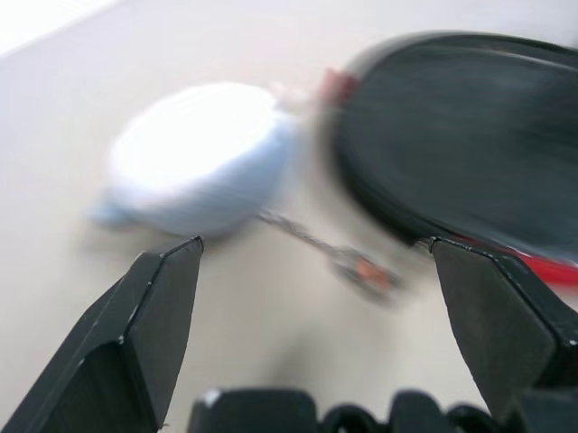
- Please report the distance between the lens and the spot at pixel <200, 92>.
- Looks like 18.6 cm.
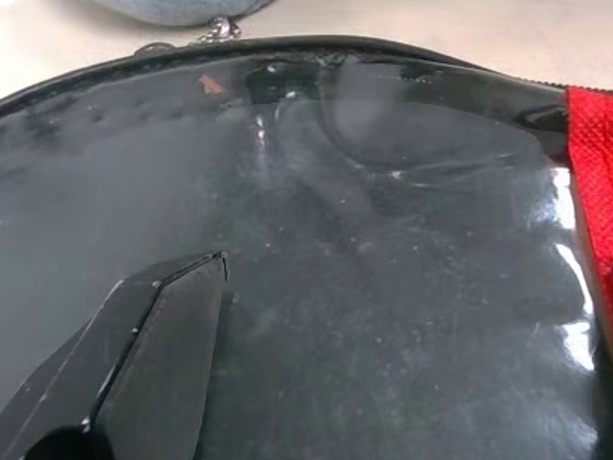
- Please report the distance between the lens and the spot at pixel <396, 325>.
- Looks like 10.4 cm.
